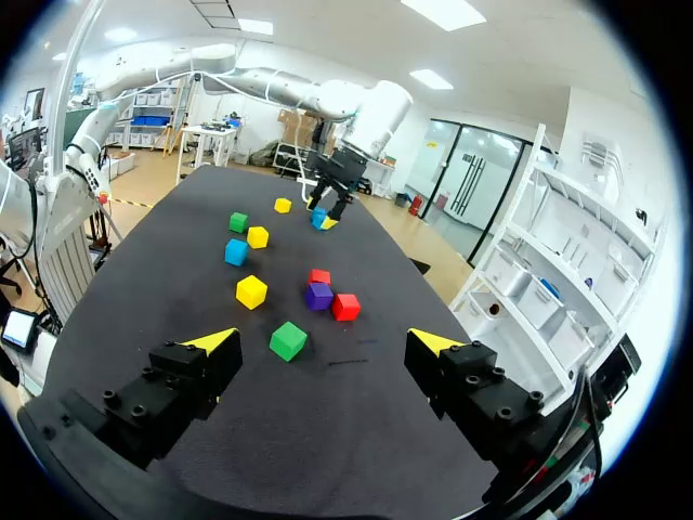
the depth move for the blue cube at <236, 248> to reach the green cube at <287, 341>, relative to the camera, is closer
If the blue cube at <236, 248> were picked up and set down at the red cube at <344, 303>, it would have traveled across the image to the right.
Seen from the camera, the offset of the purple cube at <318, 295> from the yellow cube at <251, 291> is 8.6 centimeters right, 1.0 centimeters down and 4.3 centimeters forward.
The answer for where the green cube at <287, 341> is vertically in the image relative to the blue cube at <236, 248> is down.
